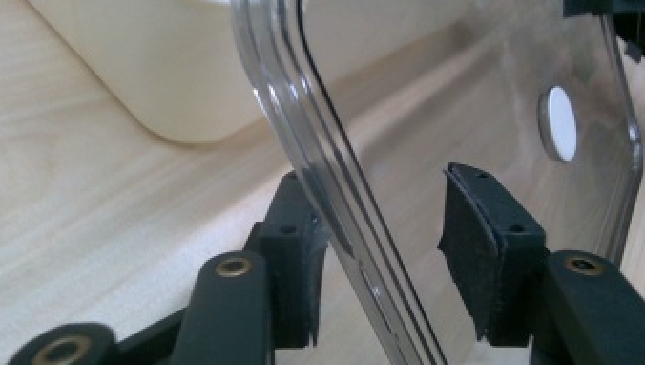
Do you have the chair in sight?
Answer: Nope.
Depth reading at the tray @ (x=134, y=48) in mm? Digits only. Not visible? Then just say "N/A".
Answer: 140
